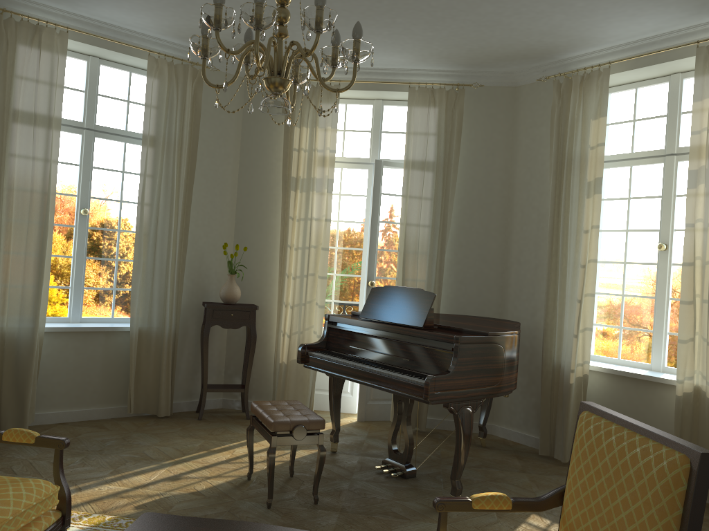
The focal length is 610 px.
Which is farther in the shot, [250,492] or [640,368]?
[640,368]

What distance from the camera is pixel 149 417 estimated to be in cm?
587

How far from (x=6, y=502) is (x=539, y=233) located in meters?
4.82

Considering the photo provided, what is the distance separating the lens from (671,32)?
4.86 meters

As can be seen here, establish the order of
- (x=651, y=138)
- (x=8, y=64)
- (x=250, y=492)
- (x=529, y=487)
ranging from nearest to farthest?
(x=250, y=492)
(x=529, y=487)
(x=8, y=64)
(x=651, y=138)

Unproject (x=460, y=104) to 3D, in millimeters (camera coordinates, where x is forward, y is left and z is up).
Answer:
(6040, -1039, 1590)

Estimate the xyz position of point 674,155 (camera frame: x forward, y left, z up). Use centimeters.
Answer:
(518, -269, 93)

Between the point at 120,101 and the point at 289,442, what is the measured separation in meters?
3.93

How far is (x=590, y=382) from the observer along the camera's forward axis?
534cm

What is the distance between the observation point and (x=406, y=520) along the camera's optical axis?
3.82 meters

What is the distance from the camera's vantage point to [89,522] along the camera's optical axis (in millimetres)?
3475

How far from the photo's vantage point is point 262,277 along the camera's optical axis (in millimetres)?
6430

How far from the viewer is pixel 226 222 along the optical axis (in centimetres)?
641

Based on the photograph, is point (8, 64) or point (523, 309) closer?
point (8, 64)

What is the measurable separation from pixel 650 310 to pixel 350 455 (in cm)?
285

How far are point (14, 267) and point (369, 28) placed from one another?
3.58m

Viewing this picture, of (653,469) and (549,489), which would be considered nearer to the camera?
(653,469)

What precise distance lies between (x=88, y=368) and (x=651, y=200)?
5.24 m

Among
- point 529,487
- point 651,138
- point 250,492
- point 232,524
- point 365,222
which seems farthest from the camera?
point 365,222

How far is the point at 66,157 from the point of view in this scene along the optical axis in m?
5.73

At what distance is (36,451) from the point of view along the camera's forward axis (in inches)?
183

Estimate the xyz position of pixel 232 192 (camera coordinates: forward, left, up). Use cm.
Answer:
(644, 128, 77)

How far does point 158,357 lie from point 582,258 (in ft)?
13.0
